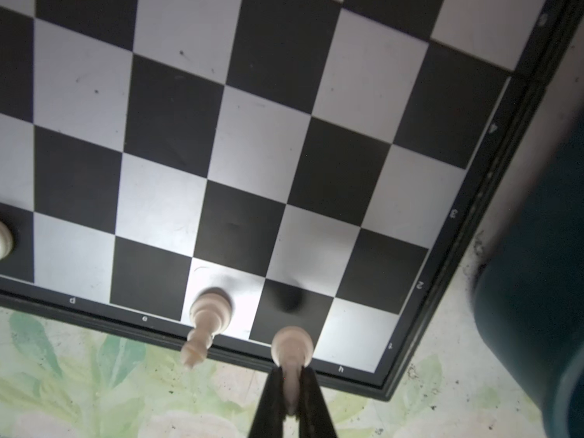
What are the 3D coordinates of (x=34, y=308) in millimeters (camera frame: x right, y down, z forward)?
(-128, 42, 127)

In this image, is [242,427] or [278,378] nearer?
[278,378]

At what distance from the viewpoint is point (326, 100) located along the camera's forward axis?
108 millimetres

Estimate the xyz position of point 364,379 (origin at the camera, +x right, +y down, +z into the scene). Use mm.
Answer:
(40, 84, 142)

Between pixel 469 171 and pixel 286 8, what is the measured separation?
97mm

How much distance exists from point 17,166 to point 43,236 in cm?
3.0

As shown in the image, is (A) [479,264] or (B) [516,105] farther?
(A) [479,264]

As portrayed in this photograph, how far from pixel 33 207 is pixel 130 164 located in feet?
0.161

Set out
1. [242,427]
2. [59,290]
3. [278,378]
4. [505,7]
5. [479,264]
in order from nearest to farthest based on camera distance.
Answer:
[278,378] → [505,7] → [59,290] → [479,264] → [242,427]

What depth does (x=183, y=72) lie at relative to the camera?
0.104 m

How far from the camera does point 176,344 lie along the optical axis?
132 millimetres

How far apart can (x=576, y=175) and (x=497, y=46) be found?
0.061 metres

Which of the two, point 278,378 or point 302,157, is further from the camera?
point 302,157

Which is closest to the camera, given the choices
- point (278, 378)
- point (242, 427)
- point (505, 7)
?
point (278, 378)

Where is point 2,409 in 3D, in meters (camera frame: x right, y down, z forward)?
(-0.197, 0.121, 0.169)

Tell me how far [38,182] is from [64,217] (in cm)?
1.6

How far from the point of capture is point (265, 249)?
122 millimetres

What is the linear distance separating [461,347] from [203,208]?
17.4cm

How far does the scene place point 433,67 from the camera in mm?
106

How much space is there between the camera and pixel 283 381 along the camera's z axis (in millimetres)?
83

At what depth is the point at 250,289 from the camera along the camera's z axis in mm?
127

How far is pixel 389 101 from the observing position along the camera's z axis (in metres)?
0.108

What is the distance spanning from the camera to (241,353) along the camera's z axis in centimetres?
13.6
